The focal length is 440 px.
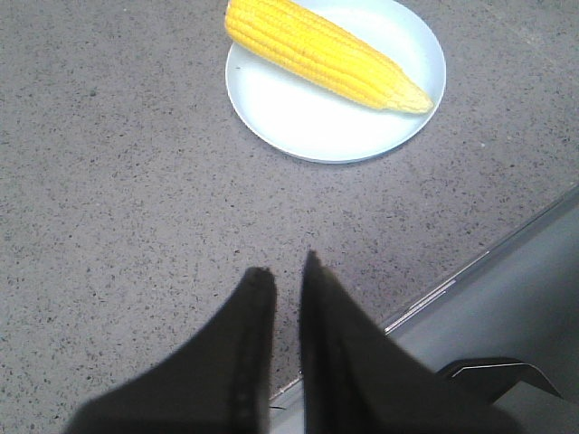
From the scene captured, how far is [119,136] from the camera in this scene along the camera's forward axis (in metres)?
0.376

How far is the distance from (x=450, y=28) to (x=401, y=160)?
0.150 m

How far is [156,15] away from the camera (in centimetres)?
43.5

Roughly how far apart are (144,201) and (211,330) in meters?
0.281

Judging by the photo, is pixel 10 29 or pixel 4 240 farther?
pixel 10 29

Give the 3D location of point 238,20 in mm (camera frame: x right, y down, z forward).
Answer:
(-41, -140, 353)

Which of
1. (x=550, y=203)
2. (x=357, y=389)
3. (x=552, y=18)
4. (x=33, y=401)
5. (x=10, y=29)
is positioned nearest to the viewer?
(x=357, y=389)

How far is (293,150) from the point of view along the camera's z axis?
34.8 cm

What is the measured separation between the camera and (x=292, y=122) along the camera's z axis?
0.367m

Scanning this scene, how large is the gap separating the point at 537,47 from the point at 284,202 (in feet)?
0.878

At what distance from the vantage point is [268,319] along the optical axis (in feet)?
0.331

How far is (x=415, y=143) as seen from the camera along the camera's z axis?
0.359m

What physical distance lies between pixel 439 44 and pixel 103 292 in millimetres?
348

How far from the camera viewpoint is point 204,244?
330mm

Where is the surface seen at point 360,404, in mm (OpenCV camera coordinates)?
(10, 31, 66)

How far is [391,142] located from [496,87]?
11.1cm

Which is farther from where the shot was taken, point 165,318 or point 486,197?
point 486,197

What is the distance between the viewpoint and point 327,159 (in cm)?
33.5

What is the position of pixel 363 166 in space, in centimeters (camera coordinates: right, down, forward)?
(5.8, -2.4, 35.2)

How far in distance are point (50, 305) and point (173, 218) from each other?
0.337ft

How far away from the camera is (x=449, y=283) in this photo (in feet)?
1.022

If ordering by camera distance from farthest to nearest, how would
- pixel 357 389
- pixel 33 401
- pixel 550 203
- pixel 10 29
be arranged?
1. pixel 10 29
2. pixel 550 203
3. pixel 33 401
4. pixel 357 389
